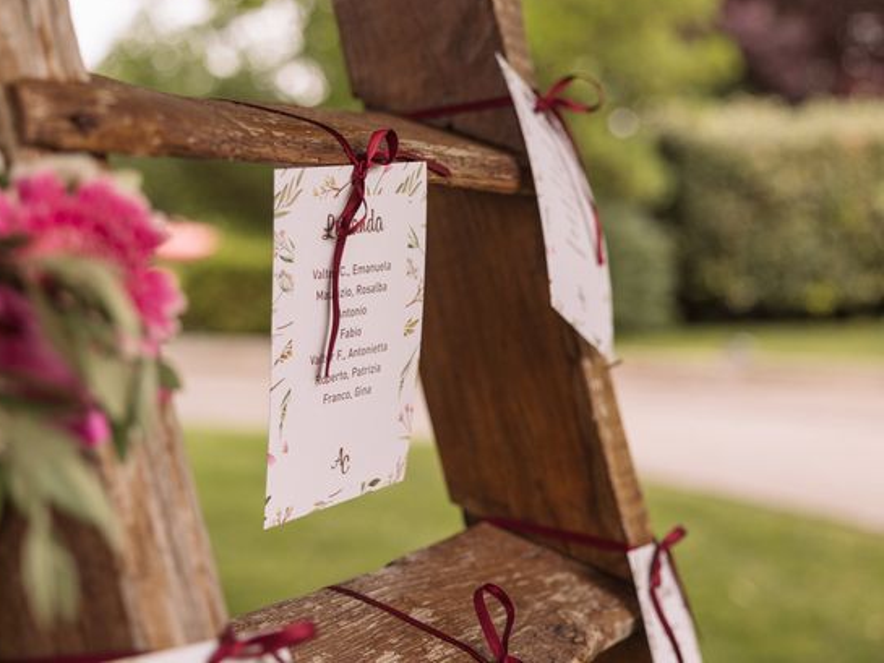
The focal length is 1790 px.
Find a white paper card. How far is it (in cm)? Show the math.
Location: (369, 341)
Endpoints: (326, 506), (372, 169)
Span in pixels = sqrt((372 - 326)^2 + (506 - 169)^2) = 340 px
Real span ≈ 17.4 cm
Depth = focal length * real span / span in pixels = 1790 * 17.4 / 340 = 91.6 cm
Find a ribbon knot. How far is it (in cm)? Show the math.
Location: (356, 198)
Endpoints: (326, 376), (372, 133)
Span in pixels = sqrt((372 - 326)^2 + (376 - 133)^2) = 247 px
Real span ≈ 12.6 cm
Depth = focal length * real span / span in pixels = 1790 * 12.6 / 247 = 91.3 cm
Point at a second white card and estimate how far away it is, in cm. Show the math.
Location: (566, 221)
Endpoints: (502, 59), (605, 357)
Span in pixels = sqrt((605 - 502)^2 + (357 - 59)^2) = 315 px
Real span ≈ 19.2 cm
Depth = focal length * real span / span in pixels = 1790 * 19.2 / 315 = 109.1 cm
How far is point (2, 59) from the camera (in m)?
0.74
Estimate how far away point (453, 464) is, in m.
1.20
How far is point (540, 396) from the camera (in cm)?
112.5
